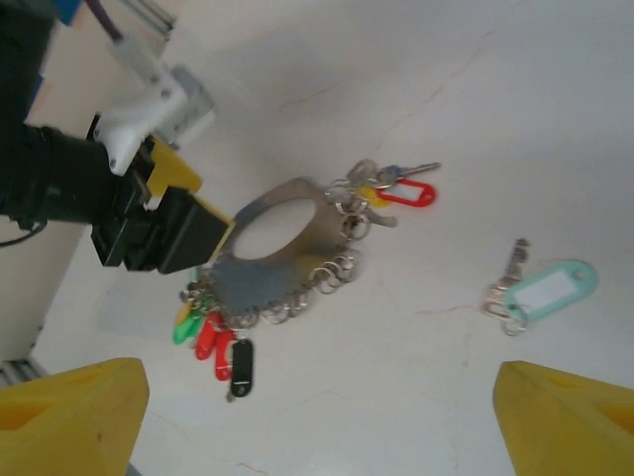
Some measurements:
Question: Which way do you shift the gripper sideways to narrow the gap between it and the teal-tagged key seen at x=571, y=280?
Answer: Right.

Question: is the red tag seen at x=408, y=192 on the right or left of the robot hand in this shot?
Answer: Right.

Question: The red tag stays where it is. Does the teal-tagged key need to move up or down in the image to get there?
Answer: Up.

